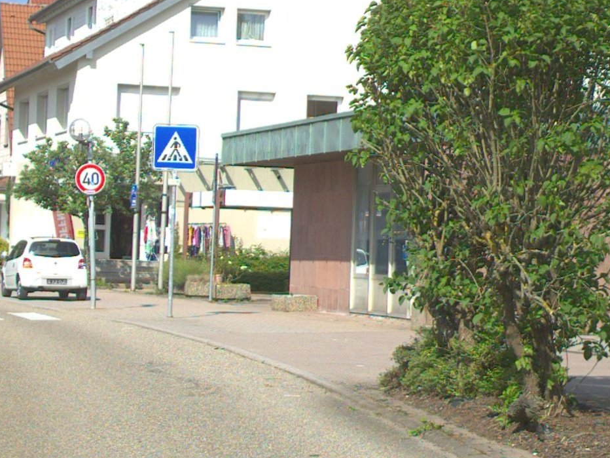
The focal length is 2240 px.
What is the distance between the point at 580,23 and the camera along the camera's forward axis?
1456 centimetres

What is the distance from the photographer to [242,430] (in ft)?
54.7

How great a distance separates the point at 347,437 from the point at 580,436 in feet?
7.11

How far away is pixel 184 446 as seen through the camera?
50.3 feet

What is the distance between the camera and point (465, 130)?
1597 cm

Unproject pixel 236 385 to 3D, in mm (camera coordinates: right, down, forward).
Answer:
(-658, 1497, 21559)

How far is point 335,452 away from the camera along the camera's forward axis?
15.1 metres

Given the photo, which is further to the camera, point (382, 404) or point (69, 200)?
point (69, 200)

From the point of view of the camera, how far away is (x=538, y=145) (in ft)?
58.6

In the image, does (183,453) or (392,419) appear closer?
(183,453)

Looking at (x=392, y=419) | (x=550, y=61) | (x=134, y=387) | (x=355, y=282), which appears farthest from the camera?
(x=355, y=282)

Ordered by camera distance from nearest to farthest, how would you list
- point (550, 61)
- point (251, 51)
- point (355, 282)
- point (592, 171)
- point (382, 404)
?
point (550, 61) → point (592, 171) → point (382, 404) → point (355, 282) → point (251, 51)

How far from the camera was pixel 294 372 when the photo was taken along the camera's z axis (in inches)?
929

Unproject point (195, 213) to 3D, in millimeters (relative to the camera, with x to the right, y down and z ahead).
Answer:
(-3370, -454, 68805)

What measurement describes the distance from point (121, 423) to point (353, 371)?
6.60m

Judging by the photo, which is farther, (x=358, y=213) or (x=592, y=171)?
(x=358, y=213)

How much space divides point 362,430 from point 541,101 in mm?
2814

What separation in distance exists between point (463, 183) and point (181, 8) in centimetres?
5055

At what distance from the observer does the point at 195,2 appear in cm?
6854

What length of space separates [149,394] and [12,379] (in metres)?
2.08

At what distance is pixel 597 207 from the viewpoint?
15470 mm

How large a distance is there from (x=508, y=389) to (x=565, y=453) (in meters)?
2.26

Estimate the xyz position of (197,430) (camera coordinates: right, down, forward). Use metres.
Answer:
(-0.80, 1.49, 16.63)
